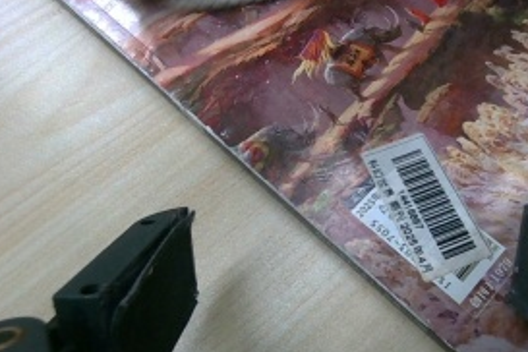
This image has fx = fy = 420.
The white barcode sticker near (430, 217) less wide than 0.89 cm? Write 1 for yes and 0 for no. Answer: 0
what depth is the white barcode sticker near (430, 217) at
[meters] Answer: Close to 0.111 m.
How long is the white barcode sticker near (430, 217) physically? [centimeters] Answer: Around 3.9 cm long.
